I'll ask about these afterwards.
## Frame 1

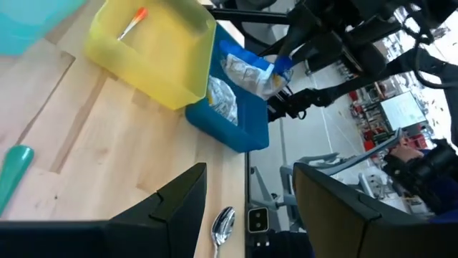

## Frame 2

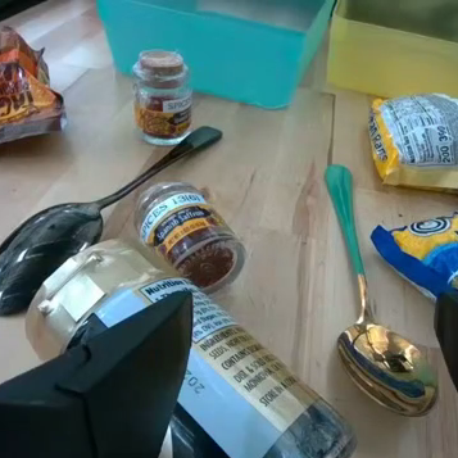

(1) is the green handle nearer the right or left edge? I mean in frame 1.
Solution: left
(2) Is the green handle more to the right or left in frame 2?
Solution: right
